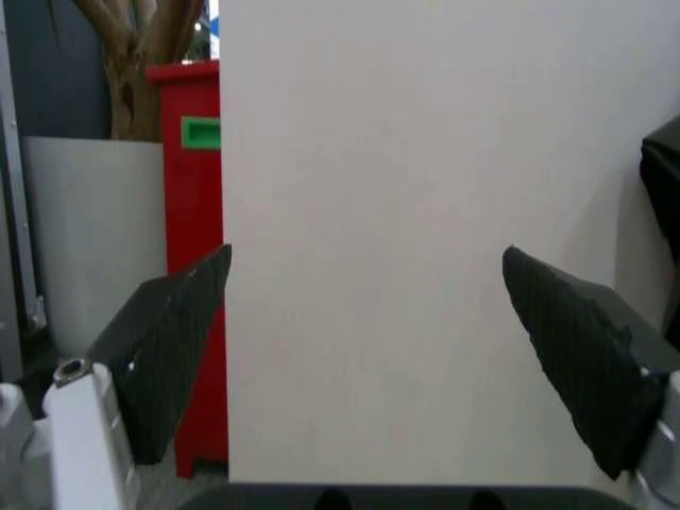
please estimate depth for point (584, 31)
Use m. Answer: 0.382
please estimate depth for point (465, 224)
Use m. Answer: 0.422
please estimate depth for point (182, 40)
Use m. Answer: 0.760
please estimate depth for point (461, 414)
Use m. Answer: 0.454
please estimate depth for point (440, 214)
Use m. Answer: 0.424
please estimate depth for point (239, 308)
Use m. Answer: 0.468
